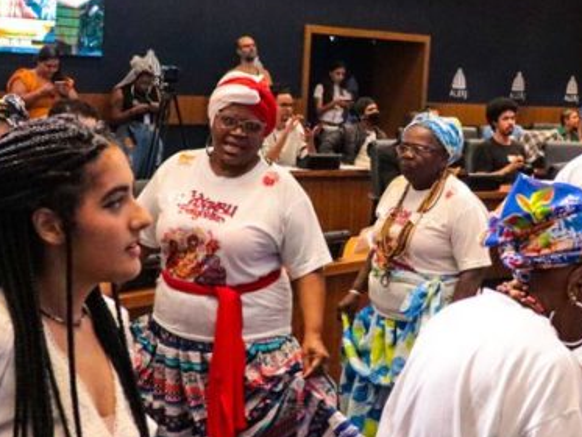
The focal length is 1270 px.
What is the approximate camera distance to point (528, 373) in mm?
1792

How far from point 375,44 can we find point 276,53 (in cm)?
232

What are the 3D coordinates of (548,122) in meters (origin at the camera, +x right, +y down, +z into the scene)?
(3.58, -1.34, 17.53)

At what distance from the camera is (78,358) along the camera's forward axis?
1681 mm

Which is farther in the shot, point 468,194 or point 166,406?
point 468,194

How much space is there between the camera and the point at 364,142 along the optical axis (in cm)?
1138

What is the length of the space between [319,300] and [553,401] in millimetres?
1932

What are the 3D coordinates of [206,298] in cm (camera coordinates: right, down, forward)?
(-23, 22, 357)

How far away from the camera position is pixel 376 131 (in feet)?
39.2

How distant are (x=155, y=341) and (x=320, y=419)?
54 cm

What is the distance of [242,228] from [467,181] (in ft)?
18.9

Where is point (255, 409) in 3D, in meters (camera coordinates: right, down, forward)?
(-0.10, 0.54, 3.64)

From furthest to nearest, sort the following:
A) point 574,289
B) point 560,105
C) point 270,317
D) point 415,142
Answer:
point 560,105 → point 415,142 → point 270,317 → point 574,289

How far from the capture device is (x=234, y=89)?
3552mm

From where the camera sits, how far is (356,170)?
10.1 m

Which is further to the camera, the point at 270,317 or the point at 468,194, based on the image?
the point at 468,194

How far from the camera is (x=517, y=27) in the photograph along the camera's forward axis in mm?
17048

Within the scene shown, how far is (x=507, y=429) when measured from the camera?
179 cm

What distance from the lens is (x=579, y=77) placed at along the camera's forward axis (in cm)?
1802

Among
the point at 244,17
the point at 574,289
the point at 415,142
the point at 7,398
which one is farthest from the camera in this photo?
the point at 244,17

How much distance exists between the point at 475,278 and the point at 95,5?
8910mm

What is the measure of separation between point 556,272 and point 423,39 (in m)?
14.1
